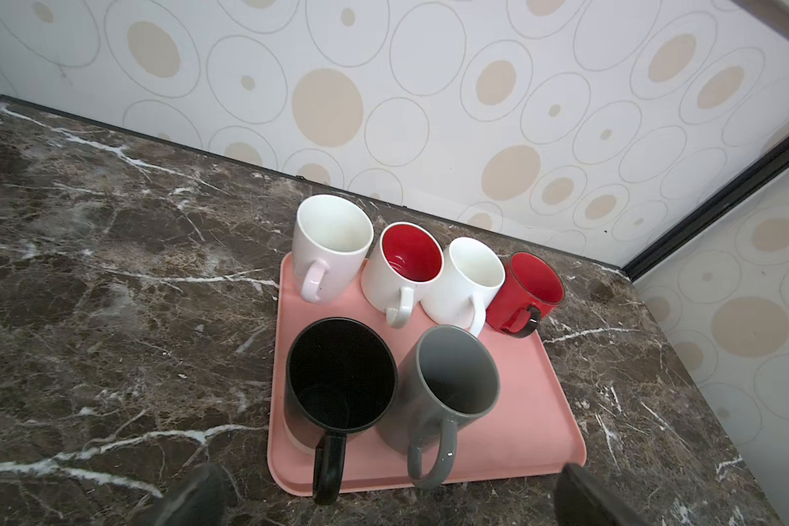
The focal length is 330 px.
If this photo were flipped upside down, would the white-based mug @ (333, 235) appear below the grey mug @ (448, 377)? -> yes
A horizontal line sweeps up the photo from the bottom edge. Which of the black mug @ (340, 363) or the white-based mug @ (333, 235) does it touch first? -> the black mug
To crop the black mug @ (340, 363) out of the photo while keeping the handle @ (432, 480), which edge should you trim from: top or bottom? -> top
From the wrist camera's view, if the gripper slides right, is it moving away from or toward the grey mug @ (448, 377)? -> toward
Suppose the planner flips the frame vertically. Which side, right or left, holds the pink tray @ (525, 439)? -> right
